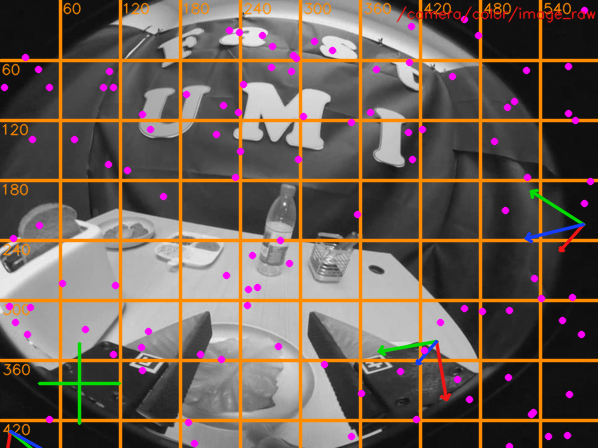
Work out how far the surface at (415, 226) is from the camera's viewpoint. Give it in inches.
approximately 34.0 inches
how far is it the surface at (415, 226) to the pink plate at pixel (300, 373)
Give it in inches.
approximately 35.8 inches
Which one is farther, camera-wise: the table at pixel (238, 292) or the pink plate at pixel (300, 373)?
the table
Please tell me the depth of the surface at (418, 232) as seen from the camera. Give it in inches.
approximately 34.2 inches
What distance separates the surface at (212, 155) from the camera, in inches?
approximately 27.1 inches
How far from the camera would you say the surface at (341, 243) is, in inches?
approximately 17.3 inches
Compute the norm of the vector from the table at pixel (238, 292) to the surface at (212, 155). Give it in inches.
approximately 24.0 inches
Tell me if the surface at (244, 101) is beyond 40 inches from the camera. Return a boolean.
false
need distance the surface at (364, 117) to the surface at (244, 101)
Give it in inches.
approximately 20.0 inches
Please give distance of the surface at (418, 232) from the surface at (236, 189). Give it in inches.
approximately 34.3 inches
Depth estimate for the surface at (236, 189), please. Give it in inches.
approximately 29.3 inches
